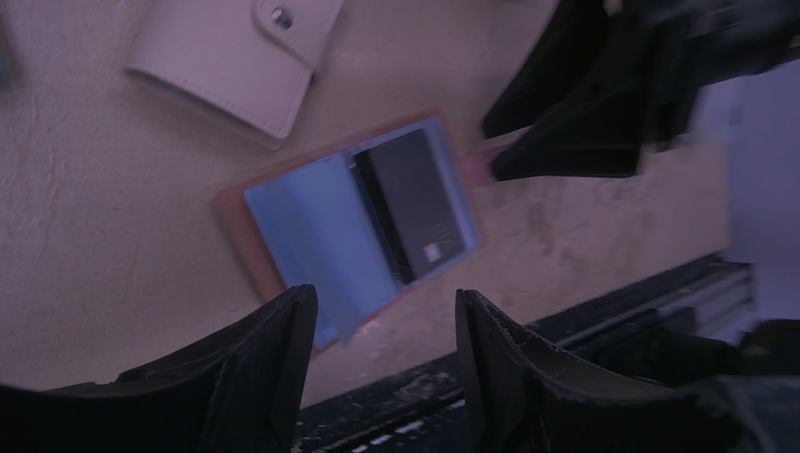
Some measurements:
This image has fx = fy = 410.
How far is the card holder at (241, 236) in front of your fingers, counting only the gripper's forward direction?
Still 5.4 centimetres.
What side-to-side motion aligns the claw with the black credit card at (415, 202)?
About 1.4 centimetres right.
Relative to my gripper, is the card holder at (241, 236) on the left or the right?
The answer is left.
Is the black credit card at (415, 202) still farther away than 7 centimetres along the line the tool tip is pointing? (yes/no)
Yes.
